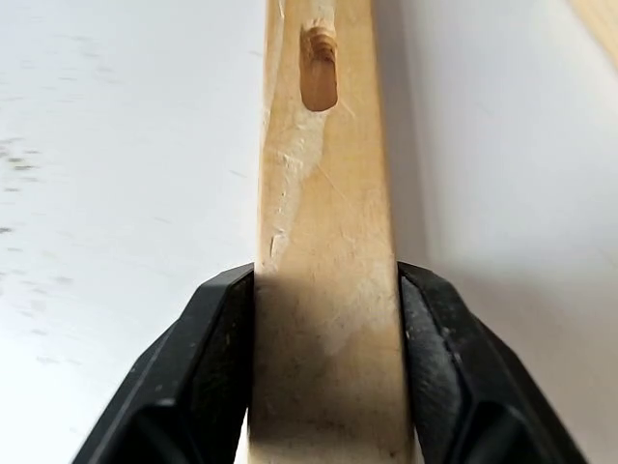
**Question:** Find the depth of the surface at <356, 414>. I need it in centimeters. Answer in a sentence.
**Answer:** Looking through the camera, the surface at <356, 414> is about 6.9 centimeters away.

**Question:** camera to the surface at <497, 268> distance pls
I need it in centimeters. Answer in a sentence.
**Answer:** The distance from the camera to the surface at <497, 268> is 10.5 centimeters.

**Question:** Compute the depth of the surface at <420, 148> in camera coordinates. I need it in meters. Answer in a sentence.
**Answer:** From the lens, the surface at <420, 148> is about 0.119 meters away.

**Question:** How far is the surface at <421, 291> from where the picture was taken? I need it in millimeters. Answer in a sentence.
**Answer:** From where the picture was taken, the surface at <421, 291> is about 69 millimeters away.

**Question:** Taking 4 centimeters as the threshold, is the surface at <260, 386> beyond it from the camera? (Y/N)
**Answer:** Y

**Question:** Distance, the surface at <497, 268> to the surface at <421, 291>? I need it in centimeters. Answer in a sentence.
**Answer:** A string stretched from the surface at <497, 268> to the surface at <421, 291> would measure 5.4 centimeters.

